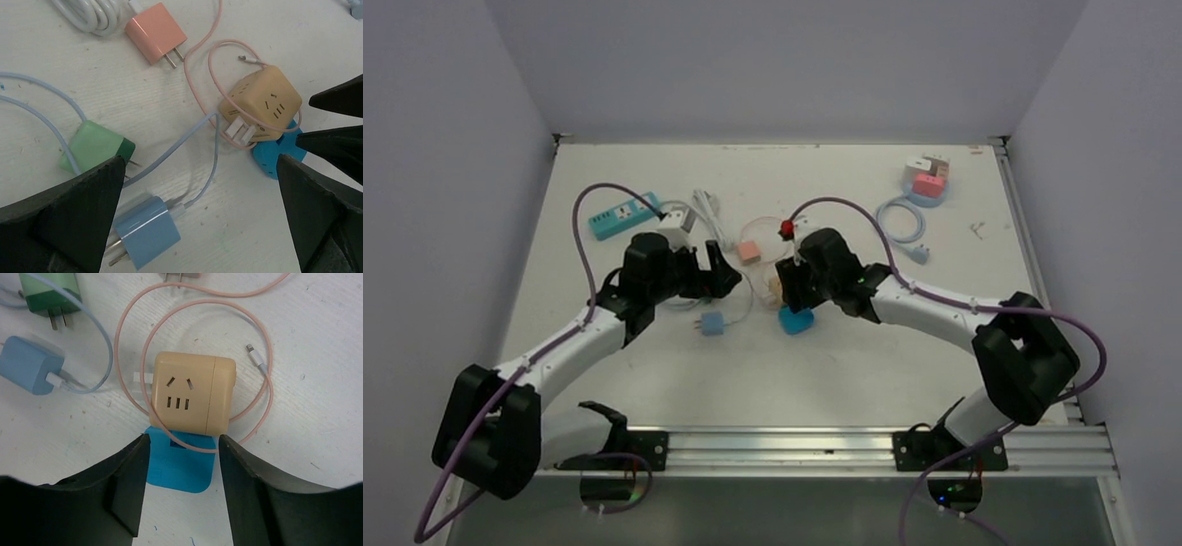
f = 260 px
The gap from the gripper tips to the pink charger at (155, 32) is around 14.0 cm.
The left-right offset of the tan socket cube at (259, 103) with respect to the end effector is 5.0 cm right.
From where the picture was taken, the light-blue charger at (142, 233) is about 20.4 cm away.
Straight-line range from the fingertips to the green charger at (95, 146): 9.5 cm.
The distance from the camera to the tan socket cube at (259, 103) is 24.4 cm.
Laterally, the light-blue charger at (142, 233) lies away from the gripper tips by 5.0 cm left.
